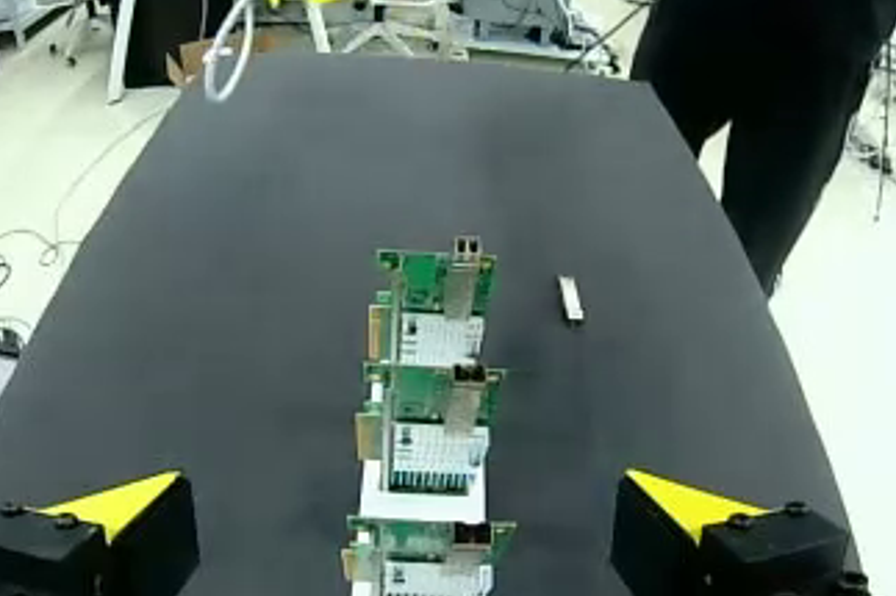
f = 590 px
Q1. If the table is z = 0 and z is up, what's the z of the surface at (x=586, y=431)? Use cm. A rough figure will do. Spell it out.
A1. zero centimetres

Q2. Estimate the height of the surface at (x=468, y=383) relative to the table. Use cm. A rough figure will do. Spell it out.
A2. fourteen centimetres

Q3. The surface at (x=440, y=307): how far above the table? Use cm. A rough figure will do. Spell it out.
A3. eleven centimetres

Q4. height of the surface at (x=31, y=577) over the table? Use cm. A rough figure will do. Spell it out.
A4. twenty-nine centimetres

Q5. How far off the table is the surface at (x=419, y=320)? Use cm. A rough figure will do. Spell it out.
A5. ten centimetres

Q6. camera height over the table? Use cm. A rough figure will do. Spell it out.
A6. thirty-six centimetres

